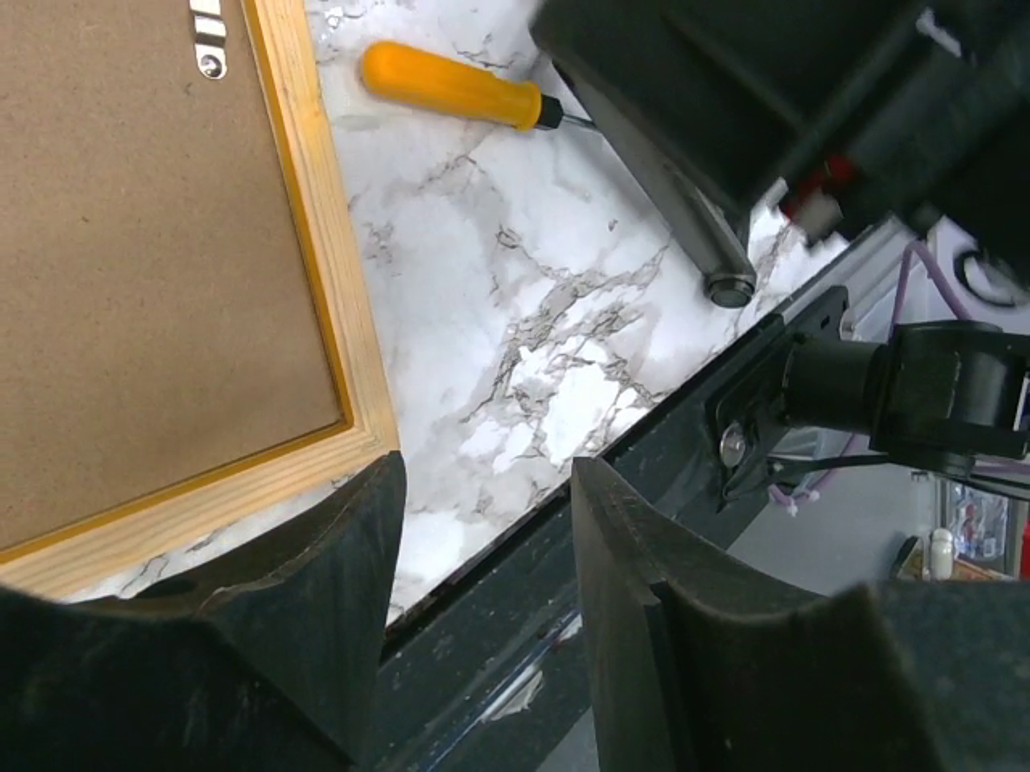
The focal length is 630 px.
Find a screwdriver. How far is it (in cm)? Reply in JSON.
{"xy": [398, 73], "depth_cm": 21.1}
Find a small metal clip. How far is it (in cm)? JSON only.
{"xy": [210, 28], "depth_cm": 17.1}
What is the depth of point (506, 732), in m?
0.311
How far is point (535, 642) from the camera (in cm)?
32.0
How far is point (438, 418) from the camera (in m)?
0.259
